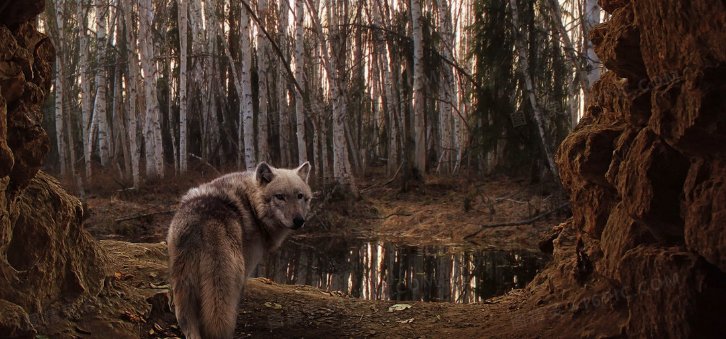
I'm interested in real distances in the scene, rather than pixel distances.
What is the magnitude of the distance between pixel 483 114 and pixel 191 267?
11365mm

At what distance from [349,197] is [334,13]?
787 centimetres

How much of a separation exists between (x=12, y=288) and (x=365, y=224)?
33.4ft

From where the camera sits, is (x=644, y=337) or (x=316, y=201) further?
(x=316, y=201)

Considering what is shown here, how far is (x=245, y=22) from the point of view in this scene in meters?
14.9

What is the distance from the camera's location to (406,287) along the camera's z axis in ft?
23.6

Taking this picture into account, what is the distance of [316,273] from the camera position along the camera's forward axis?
327 inches

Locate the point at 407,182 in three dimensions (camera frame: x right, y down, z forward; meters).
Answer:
(1.56, 0.45, 16.40)

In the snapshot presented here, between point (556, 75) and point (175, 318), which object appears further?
point (556, 75)

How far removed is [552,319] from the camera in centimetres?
428

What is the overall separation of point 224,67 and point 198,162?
20.4ft

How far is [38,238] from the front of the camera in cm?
375

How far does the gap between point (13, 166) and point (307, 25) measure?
27923 millimetres

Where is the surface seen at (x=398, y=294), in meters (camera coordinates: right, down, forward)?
(0.51, 1.80, 6.72)

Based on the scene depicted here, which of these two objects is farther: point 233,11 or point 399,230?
point 233,11

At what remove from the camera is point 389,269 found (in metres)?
8.34

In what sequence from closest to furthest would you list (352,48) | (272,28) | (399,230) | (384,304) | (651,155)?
1. (651,155)
2. (384,304)
3. (399,230)
4. (272,28)
5. (352,48)

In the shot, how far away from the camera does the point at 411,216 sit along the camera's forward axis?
44.0 feet

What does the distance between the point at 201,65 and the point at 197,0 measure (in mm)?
3817

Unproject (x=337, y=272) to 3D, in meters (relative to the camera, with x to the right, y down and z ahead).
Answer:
(-0.45, 1.84, 8.36)

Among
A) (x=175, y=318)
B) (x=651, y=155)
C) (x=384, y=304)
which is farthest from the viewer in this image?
(x=384, y=304)

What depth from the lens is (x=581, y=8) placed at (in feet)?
45.0

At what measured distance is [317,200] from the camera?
47.8ft
